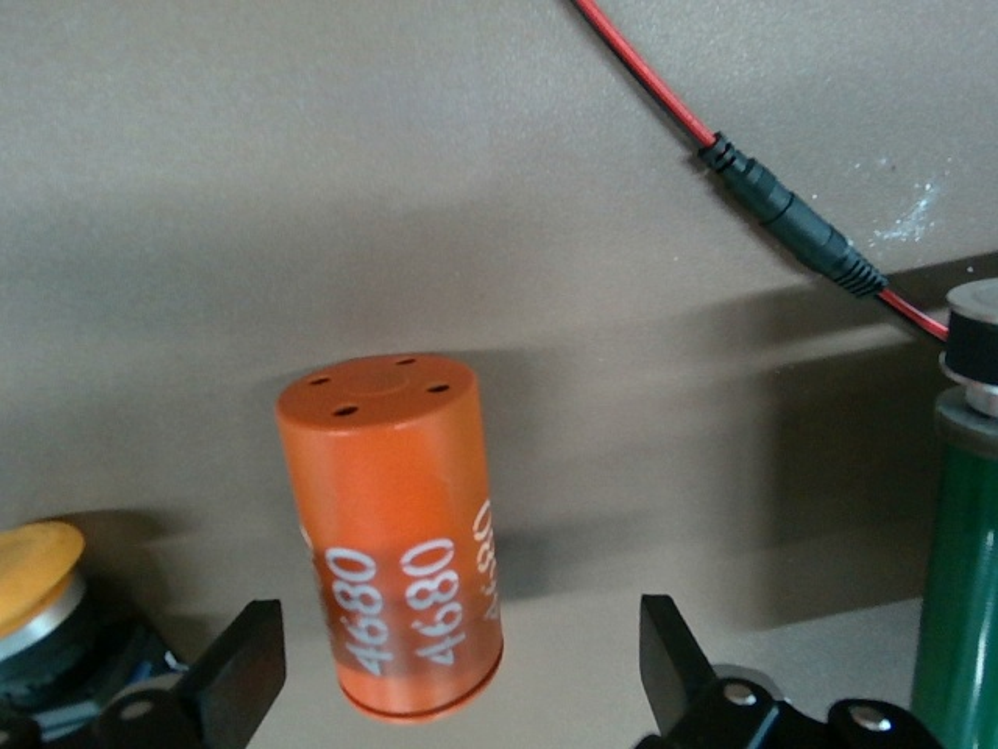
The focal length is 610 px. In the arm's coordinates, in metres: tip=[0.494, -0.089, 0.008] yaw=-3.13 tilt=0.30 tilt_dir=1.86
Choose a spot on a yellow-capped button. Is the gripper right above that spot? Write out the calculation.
Yellow-capped button: pixel (33, 571)
Spot straight below the gripper: (465, 609)
Gap right in the picture: about -0.104 m
Gap up in the picture: about 0.024 m
Picture right, in the arm's axes = (cos(yaw), sin(yaw)) = (cos(-3.13), sin(-3.13)) = (-1.000, -0.012)
Picture up, in the arm's axes = (-sin(yaw), cos(yaw)) = (0.012, -1.000)
Move = gap right * picture right + gap up * picture up = -0.104 * (-1.000, -0.012) + 0.024 * (0.012, -1.000) = (0.104, -0.023) m
Goal = tip + move = (0.494, -0.089) + (0.104, -0.023) = (0.598, -0.112) m
Length of the move = sqrt(0.104^2 + (-0.023)^2) = 0.107 m
Lined up (within 0.02 m)? 0.107 >= 0.02, so no
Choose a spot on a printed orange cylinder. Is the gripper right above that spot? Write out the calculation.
Printed orange cylinder: pixel (398, 539)
Spot straight below the gripper: (465, 609)
Gap right in the picture: about -0.014 m
Gap up in the picture: about 0.041 m
Picture right, in the arm's axes = (cos(yaw), sin(yaw)) = (cos(-3.13), sin(-3.13)) = (-1.000, -0.012)
Picture up, in the arm's axes = (-sin(yaw), cos(yaw)) = (0.012, -1.000)
Move = gap right * picture right + gap up * picture up = -0.014 * (-1.000, -0.012) + 0.041 * (0.012, -1.000) = (0.014, -0.041) m
Goal = tip + move = (0.494, -0.089) + (0.014, -0.041) = (0.508, -0.130) m
Length of the move = sqrt(0.014^2 + (-0.041)^2) = 0.043 m
Lined up (within 0.02 m)? 0.043 >= 0.02, so no
